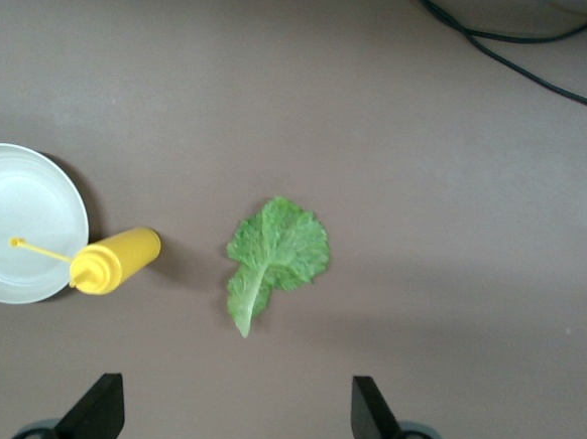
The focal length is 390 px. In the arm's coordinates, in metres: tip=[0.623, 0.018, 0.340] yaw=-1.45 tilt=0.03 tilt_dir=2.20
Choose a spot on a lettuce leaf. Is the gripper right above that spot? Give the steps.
Lettuce leaf: at (278, 246)
Going straight down, the gripper lands at: (262, 257)
Error right in the picture ≈ 0.021 m
Error up in the picture ≈ 0.015 m
Picture right, in the arm's axes = (cos(yaw), sin(yaw)) = (cos(-1.45), sin(-1.45)) = (0.121, -0.993)
Picture up, in the arm's axes = (-sin(yaw), cos(yaw)) = (0.993, 0.121)
Move = error right × picture right + error up × picture up = 0.021 × (0.121, -0.993) + 0.015 × (0.993, 0.121) = (0.017, -0.019) m
New position = tip + move = (0.623, 0.018) + (0.017, -0.019) = (0.640, -0.001) m
Distance to move = √(0.017² + (-0.019)²) = 0.025 m
Lined up (within 0.02 m)? 0.025 ≥ 0.02, so no
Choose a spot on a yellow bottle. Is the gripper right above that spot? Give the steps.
Yellow bottle: at (106, 262)
Going straight down, the gripper lands at: (262, 257)
Error right in the picture ≈ -0.138 m
Error up in the picture ≈ 0.019 m
Picture right, in the arm's axes = (cos(yaw), sin(yaw)) = (cos(-1.45), sin(-1.45)) = (0.121, -0.993)
Picture up, in the arm's axes = (-sin(yaw), cos(yaw)) = (0.993, 0.121)
Move = error right × picture right + error up × picture up = -0.138 × (0.121, -0.993) + 0.019 × (0.993, 0.121) = (0.002, 0.139) m
New position = tip + move = (0.623, 0.018) + (0.002, 0.139) = (0.625, 0.157) m
Distance to move = √(0.002² + 0.139²) = 0.139 m
Lined up (within 0.02 m)? 0.139 ≥ 0.02, so no
